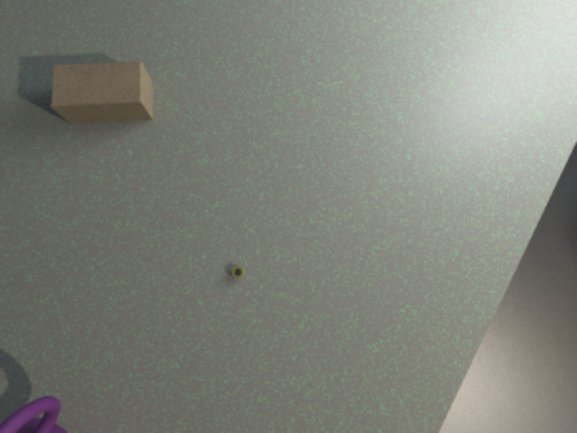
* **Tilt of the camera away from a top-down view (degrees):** 12 deg
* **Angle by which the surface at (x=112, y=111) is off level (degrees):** 90 deg
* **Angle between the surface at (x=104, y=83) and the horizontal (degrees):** 0 deg
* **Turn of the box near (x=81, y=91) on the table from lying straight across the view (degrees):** 5 deg
